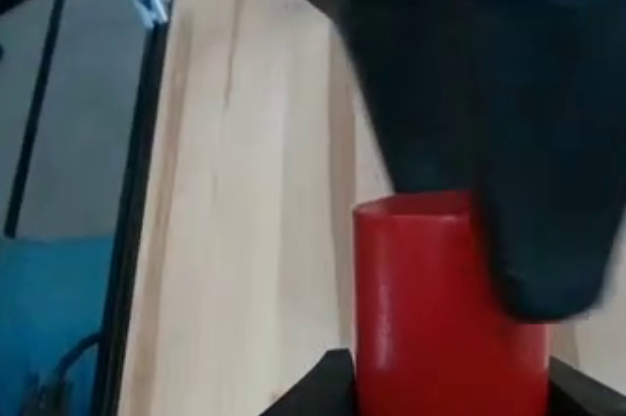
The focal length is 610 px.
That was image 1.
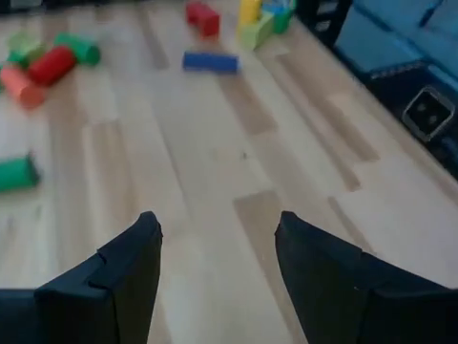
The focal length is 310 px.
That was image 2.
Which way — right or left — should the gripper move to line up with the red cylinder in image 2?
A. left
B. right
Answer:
A.
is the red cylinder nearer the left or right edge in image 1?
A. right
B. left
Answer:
A.
